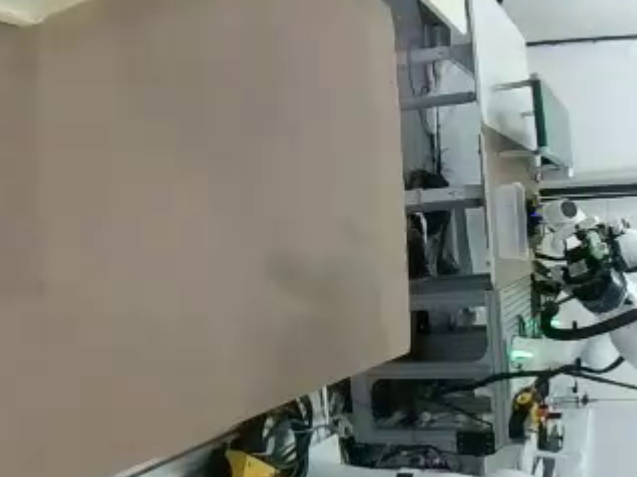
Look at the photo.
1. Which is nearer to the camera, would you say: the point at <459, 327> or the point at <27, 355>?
the point at <27, 355>
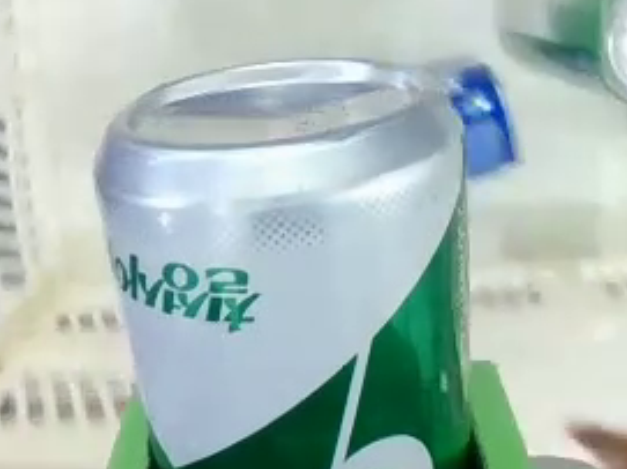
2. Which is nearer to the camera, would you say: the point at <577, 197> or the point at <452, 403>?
the point at <452, 403>
